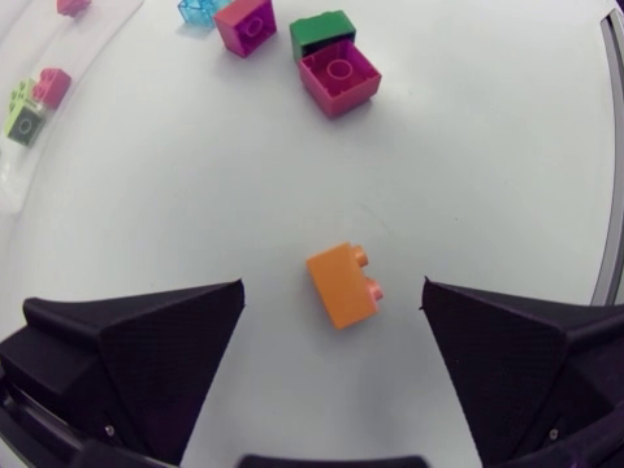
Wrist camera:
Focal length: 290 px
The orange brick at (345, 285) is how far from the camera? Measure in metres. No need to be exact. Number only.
0.11
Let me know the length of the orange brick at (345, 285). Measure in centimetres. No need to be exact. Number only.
3
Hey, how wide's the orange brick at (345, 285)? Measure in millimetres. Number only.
20
